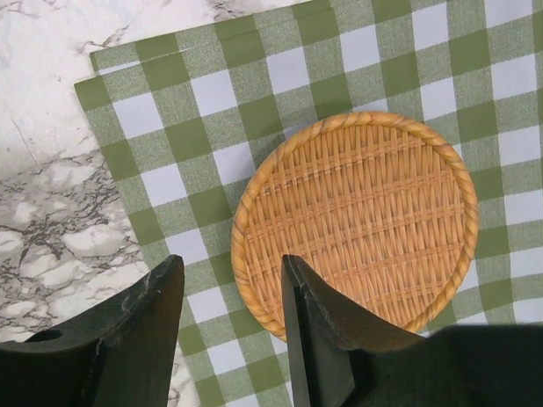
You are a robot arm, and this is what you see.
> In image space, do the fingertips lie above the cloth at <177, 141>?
no
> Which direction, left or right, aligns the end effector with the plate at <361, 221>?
right
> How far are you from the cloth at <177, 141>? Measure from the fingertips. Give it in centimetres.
12.9
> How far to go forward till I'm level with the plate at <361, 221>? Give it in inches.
3.6
